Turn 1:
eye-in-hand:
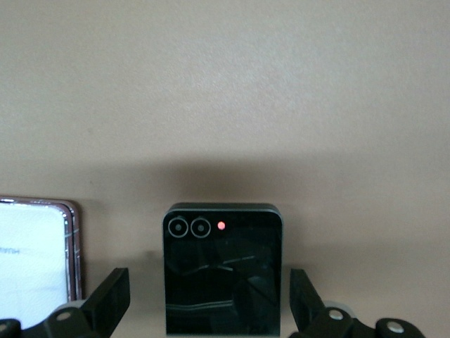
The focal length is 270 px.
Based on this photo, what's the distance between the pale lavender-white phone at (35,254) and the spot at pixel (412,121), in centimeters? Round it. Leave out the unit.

24

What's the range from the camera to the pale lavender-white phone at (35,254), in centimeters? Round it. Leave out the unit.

16

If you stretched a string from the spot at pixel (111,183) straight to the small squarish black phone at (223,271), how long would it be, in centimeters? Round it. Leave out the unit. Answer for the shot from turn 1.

9

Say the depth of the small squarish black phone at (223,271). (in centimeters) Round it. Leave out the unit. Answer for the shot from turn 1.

16

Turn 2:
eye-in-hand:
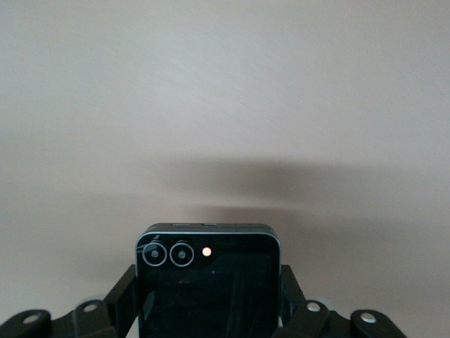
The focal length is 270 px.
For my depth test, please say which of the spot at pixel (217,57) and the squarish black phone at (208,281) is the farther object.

spot at pixel (217,57)

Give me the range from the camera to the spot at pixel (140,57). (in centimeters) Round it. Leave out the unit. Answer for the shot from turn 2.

23

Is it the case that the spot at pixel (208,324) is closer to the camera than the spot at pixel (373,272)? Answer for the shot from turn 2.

Yes.

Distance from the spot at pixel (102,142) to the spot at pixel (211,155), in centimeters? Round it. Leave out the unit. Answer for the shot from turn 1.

7

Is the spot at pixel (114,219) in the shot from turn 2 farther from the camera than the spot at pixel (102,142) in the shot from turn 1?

Yes.

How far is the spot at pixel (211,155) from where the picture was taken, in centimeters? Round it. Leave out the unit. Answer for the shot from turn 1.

17

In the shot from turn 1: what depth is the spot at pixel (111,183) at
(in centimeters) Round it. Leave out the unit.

17

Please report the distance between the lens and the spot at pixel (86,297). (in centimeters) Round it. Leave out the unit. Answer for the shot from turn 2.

28

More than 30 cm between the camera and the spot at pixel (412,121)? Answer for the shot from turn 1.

No.

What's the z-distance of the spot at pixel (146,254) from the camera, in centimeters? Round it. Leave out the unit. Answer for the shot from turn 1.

18

